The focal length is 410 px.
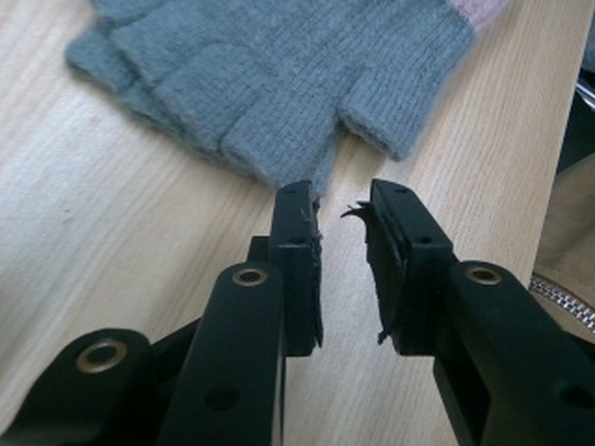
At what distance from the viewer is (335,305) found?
133 millimetres

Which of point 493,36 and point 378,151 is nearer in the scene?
point 378,151

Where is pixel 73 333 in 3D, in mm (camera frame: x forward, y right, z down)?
(114, -62, 31)

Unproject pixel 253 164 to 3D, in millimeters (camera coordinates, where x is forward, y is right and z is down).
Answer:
(129, -14, -19)

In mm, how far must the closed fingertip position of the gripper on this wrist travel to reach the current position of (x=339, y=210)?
34

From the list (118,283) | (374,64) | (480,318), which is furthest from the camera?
(374,64)

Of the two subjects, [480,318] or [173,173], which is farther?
[173,173]

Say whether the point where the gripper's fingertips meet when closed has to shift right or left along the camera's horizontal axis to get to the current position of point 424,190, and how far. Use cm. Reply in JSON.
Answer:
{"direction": "right", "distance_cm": 3.9}

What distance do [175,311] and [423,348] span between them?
0.073 metres

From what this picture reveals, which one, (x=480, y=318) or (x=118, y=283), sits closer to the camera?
(x=480, y=318)

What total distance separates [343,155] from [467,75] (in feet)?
0.238

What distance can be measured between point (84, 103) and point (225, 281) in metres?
0.093

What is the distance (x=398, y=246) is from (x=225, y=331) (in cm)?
4.1

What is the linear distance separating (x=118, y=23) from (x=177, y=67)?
0.025 meters

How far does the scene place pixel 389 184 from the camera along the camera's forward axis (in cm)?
10.7

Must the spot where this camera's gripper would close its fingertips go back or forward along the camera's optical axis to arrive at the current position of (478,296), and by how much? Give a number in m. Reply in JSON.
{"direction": "back", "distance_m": 0.039}

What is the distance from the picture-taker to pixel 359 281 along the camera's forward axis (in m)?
0.137

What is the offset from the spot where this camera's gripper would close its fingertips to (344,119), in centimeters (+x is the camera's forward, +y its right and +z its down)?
(3.2, 0.7, -3.1)

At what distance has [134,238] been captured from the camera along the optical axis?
124mm

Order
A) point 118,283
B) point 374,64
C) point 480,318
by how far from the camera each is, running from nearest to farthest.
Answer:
point 480,318, point 118,283, point 374,64

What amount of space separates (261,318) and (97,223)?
81 mm

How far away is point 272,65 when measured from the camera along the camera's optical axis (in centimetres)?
14.1

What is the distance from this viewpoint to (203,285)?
0.125 meters

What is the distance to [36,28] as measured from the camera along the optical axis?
134mm

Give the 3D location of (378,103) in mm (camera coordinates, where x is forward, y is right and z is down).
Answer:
(138, 28, -41)

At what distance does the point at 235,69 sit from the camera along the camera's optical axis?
0.137 metres

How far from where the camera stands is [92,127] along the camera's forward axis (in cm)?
13.0
